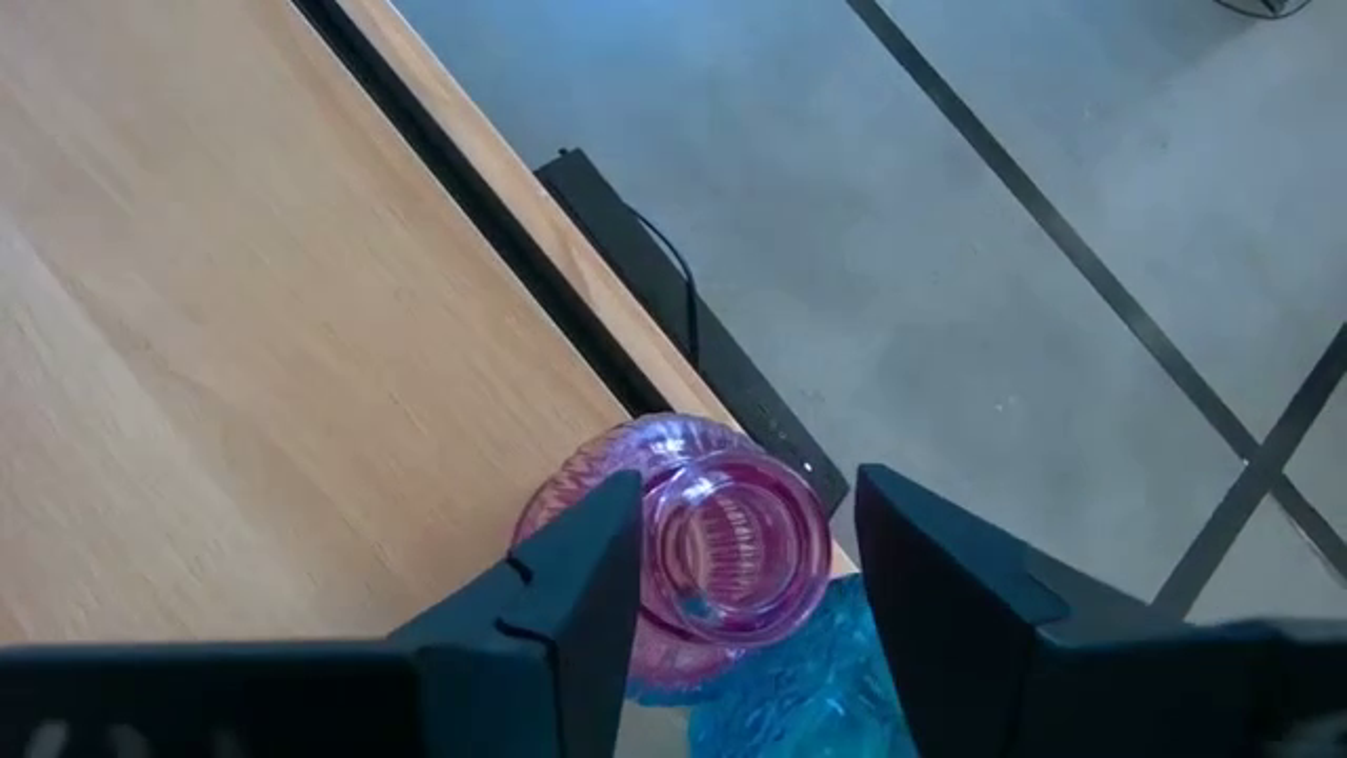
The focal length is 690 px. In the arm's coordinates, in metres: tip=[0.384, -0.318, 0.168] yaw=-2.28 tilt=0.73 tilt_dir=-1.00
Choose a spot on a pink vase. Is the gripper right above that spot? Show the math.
Pink vase: pixel (678, 552)
Going straight down, the gripper lands at: (738, 502)
Offset right in the picture ≈ -0.010 m
Offset up in the picture ≈ -0.008 m
Picture right, in the arm's axes = (cos(yaw), sin(yaw)) = (cos(-2.28), sin(-2.28)) = (-0.651, -0.759)
Picture up, in the arm's axes = (-sin(yaw), cos(yaw)) = (0.759, -0.651)
Move = offset right · picture right + offset up · picture up = -0.010 · (-0.651, -0.759) + (-0.008) · (0.759, -0.651) = (0.000, 0.013) m
Goal = tip + move = (0.384, -0.318) + (0.000, 0.013) = (0.384, -0.305) m
Distance to move = √(0.000² + 0.013²) = 0.013 m
Lined up (within 0.02 m)? 0.013 < 0.02, so yes
